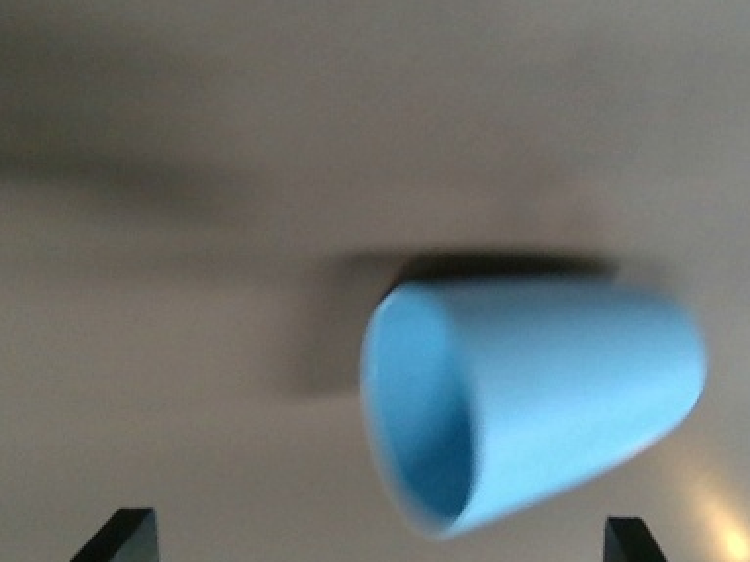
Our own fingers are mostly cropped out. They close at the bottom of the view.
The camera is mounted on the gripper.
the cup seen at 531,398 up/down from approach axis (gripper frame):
up 22 mm
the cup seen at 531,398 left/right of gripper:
right
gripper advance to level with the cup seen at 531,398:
50 mm
